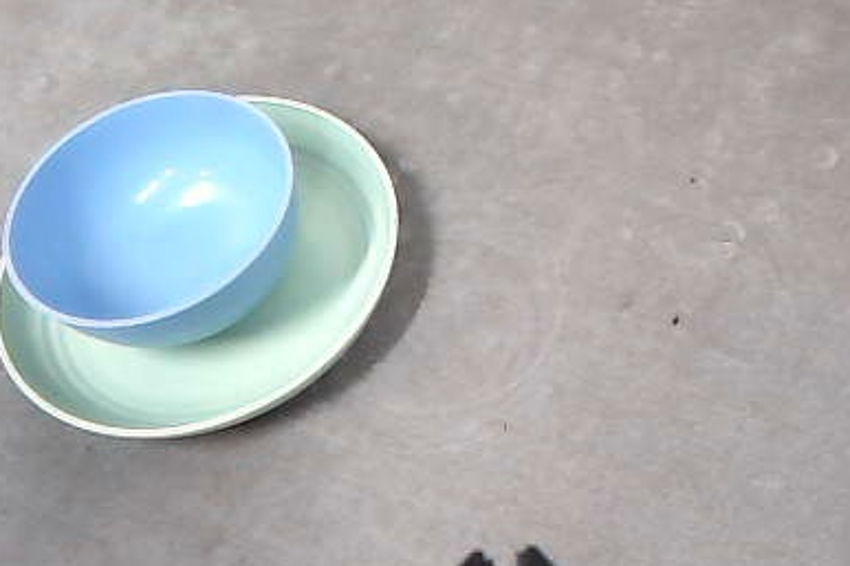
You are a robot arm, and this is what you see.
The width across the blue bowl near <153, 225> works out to 0.137 meters.
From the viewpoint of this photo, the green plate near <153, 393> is 0.470 meters away.
